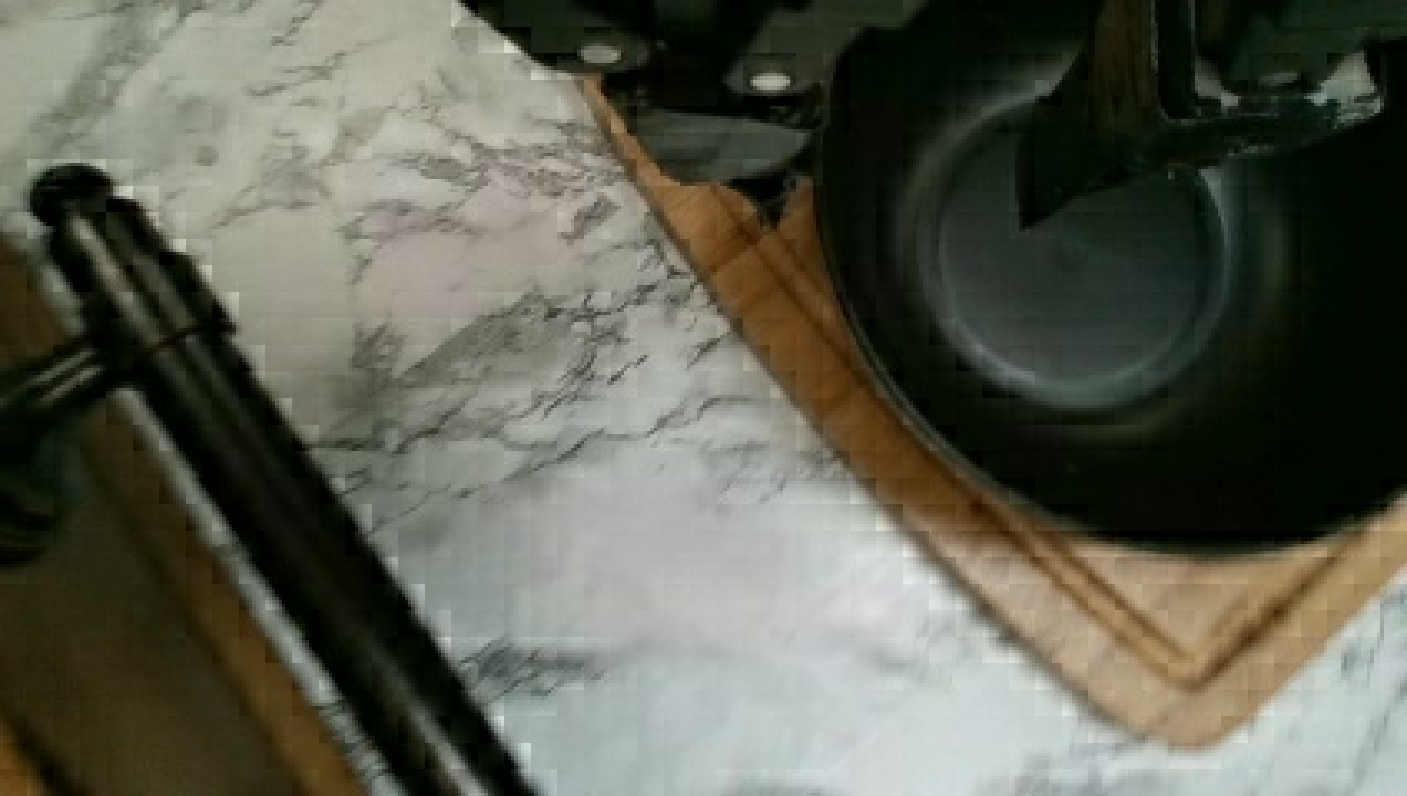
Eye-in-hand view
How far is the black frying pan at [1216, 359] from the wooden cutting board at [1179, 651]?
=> 8.2 cm
